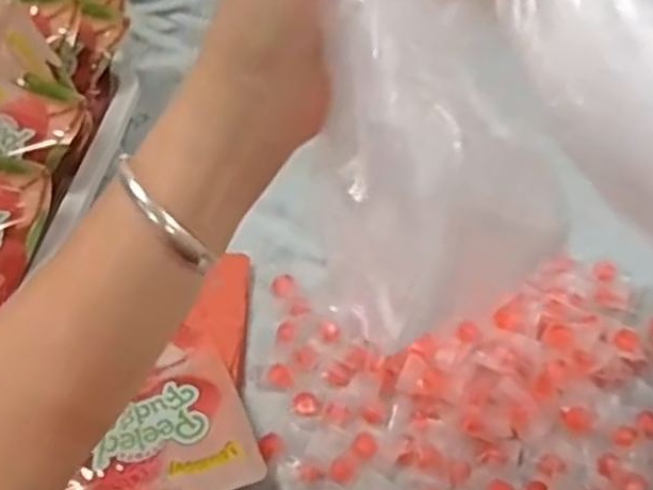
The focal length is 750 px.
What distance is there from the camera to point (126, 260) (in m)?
0.29

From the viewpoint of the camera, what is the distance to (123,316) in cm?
29.4

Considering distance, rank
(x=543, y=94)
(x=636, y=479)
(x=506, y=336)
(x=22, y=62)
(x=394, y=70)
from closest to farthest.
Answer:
(x=394, y=70), (x=543, y=94), (x=636, y=479), (x=506, y=336), (x=22, y=62)

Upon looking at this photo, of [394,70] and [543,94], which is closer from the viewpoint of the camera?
[394,70]

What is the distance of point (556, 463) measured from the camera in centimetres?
57.7

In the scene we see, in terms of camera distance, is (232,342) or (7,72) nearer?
(232,342)

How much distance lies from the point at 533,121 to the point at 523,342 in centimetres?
35.5

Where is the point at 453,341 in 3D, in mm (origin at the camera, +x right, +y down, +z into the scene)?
(105, 82, 627)

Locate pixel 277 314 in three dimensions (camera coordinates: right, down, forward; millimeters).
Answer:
(-46, 67, 692)

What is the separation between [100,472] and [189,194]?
0.34 metres

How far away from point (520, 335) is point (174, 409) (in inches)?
11.45

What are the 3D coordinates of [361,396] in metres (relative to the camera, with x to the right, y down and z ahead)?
(0.029, 0.128, 0.621)

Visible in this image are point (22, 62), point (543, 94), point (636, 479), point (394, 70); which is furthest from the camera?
point (22, 62)

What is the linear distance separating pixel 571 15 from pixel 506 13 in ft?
0.09

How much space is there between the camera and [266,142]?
0.956ft

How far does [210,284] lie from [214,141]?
420 mm

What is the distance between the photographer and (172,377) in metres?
0.61

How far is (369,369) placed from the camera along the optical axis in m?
0.63

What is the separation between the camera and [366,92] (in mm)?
271

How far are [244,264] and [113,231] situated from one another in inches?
16.79

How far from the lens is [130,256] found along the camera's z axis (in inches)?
11.48

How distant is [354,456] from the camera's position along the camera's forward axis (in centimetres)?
58.9

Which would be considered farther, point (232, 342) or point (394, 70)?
point (232, 342)
